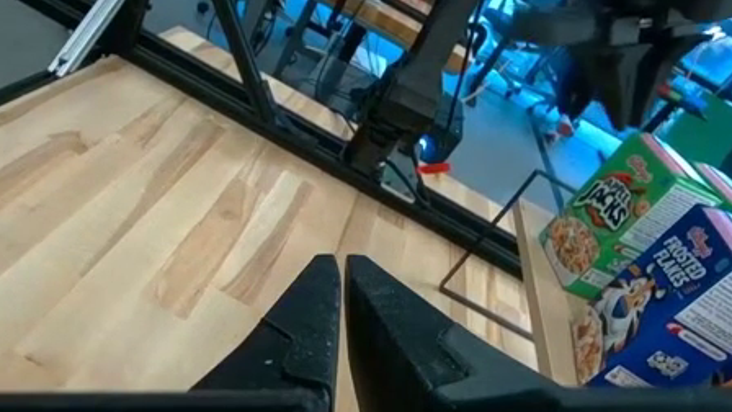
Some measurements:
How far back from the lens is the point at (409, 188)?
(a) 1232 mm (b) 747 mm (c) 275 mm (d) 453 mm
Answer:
(b)
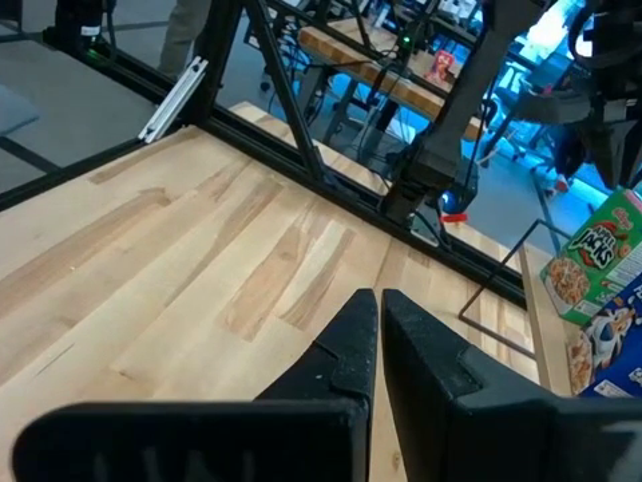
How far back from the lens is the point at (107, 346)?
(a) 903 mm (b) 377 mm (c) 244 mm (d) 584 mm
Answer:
(b)
